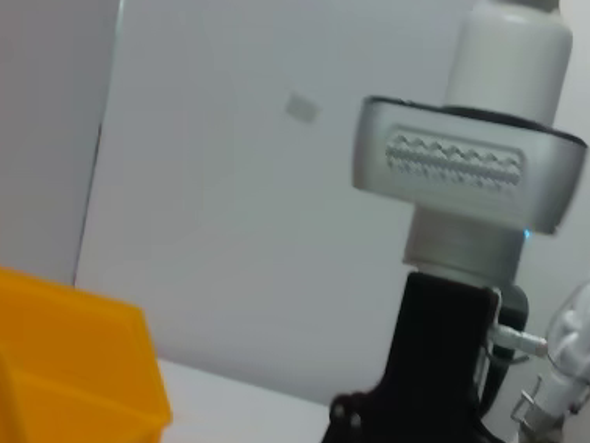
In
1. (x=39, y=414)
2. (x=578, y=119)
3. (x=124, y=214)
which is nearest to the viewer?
(x=39, y=414)

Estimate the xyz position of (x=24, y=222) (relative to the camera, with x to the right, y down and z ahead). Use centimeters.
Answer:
(-23.7, 0.1, 82.8)

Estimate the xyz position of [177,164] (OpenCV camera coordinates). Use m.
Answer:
(-0.113, -0.055, 0.907)

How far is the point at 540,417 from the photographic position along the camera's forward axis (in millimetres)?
1999

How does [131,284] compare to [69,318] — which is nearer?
[69,318]

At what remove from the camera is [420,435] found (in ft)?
1.565

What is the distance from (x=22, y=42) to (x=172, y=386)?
0.319m

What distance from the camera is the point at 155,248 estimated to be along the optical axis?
0.917 meters

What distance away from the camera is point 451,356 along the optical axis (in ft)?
1.548

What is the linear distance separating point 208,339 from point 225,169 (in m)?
0.164

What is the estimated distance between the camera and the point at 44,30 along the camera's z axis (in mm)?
796

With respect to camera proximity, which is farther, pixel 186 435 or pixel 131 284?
pixel 131 284

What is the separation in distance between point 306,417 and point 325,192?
204mm

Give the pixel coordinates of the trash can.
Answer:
(8, 357)

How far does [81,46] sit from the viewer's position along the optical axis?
85.8 centimetres

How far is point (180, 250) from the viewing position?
91.2 centimetres

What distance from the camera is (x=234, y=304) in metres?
0.905

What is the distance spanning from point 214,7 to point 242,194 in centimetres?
17.9
